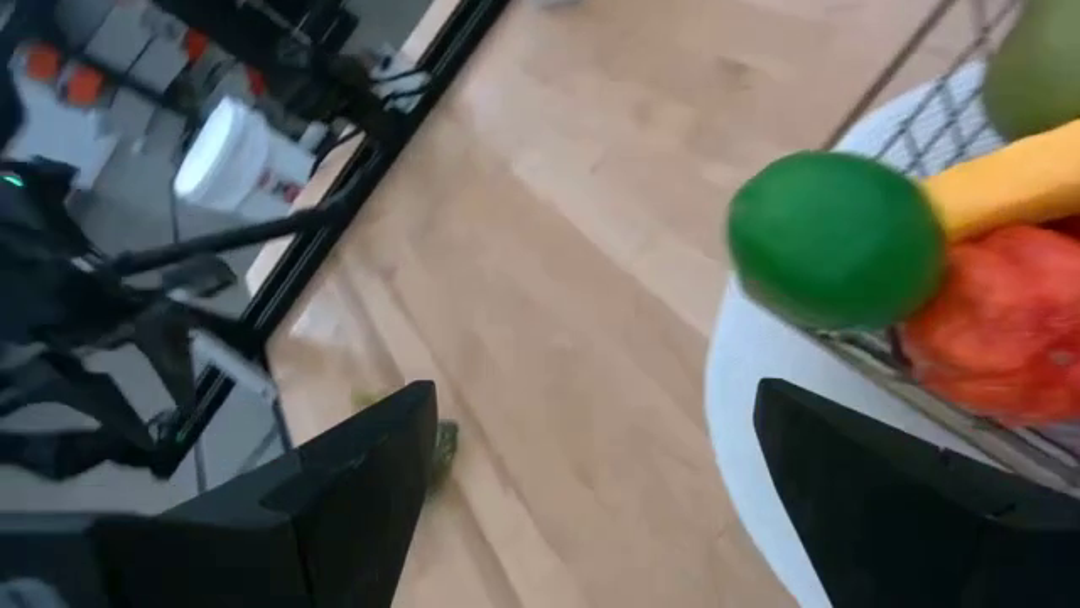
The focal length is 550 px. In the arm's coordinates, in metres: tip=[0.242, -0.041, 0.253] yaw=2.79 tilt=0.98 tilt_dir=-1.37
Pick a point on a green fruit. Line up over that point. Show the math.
Green fruit: pixel (834, 230)
Where the gripper would land: (857, 495)
Gap right in the image ≈ 0.038 m, after correcting for the viewing angle (in raw pixels, the point is left of the landing spot)
Gap up in the image ≈ 0.075 m
Image right, in the arm's axes = (cos(yaw), sin(yaw)) = (cos(2.79), sin(2.79)) = (-0.939, 0.344)
Image up, in the arm's axes = (-sin(yaw), cos(yaw)) = (-0.344, -0.939)
Move = gap right · image right + gap up · image up = 0.038 · (-0.939, 0.344) + 0.075 · (-0.344, -0.939) = (-0.061, -0.057) m
New position = tip + move = (0.242, -0.041) + (-0.061, -0.057) = (0.181, -0.098) m
Length of the move = √((-0.061)² + (-0.057)²) = 0.083 m
Lined up before moving (within 0.02 m)? 0.083 ≥ 0.02, so no
